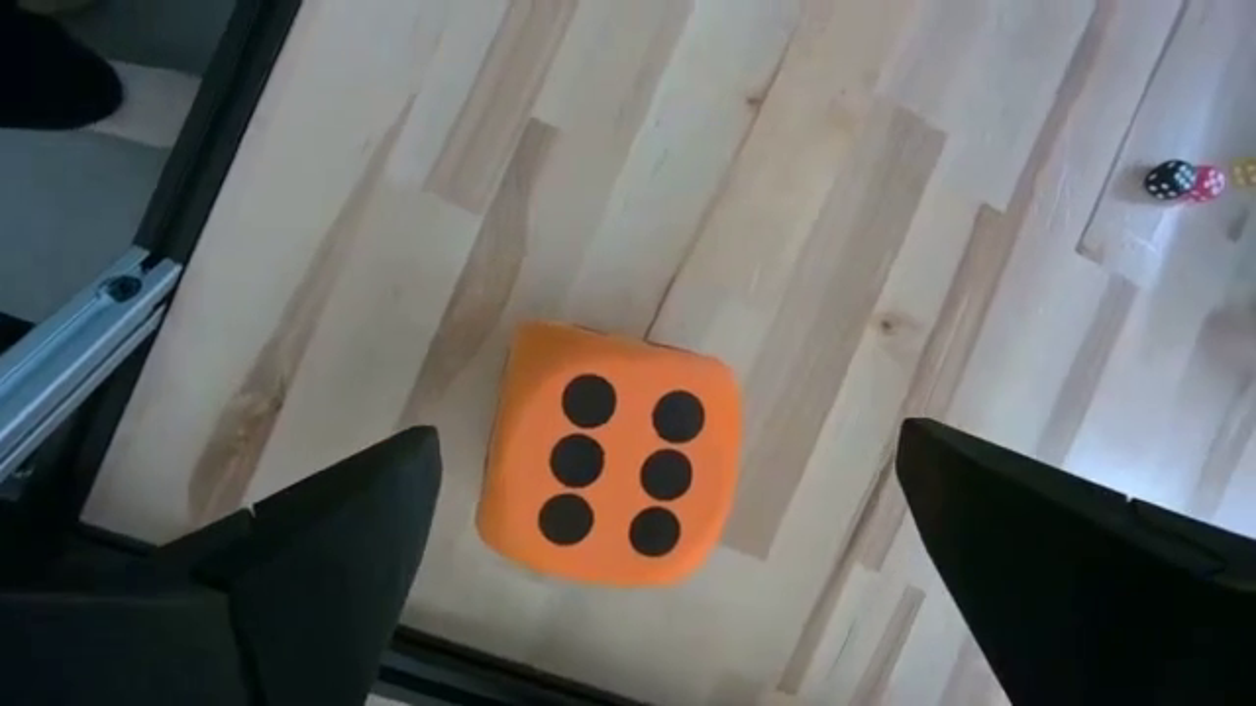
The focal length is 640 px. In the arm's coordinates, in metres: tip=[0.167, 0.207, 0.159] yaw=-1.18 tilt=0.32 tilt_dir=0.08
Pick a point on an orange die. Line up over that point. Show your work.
Orange die: at (617, 430)
Going straight down, the gripper lands at: (627, 391)
Gap right in the image ~ -0.003 m
Gap up in the image ~ -0.013 m
Image right, in the arm's axes = (cos(yaw), sin(yaw)) = (cos(-1.18), sin(-1.18)) = (0.381, -0.925)
Image up, in the arm's axes = (-sin(yaw), cos(yaw)) = (0.925, 0.381)
Move = gap right * image right + gap up * image up = -0.003 * (0.381, -0.925) + (-0.013) * (0.925, 0.381) = (-0.013, -0.002) m
New position = tip + move = (0.167, 0.207) + (-0.013, -0.002) = (0.154, 0.205) m
Length of the move = sqrt((-0.013)**2 + (-0.002)**2) = 0.013 m
Lined up before moving (within 0.02 m)? 0.013 < 0.02, so yes
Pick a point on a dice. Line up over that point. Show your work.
Dice: at (1170, 179)
Going straight down, the gripper lands at: (627, 391)
Gap right in the image ~ 0.275 m
Gap up in the image ~ 0.092 m
Image right, in the arm's axes = (cos(yaw), sin(yaw)) = (cos(-1.18), sin(-1.18)) = (0.381, -0.925)
Image up, in the arm's axes = (-sin(yaw), cos(yaw)) = (0.925, 0.381)
Move = gap right * image right + gap up * image up = 0.275 * (0.381, -0.925) + 0.092 * (0.925, 0.381) = (0.190, -0.219) m
New position = tip + move = (0.167, 0.207) + (0.190, -0.219) = (0.357, -0.012) m
Length of the move = sqrt(0.190**2 + (-0.219)**2) = 0.290 m
Lined up before moving (within 0.02 m)? 0.290 >= 0.02, so no
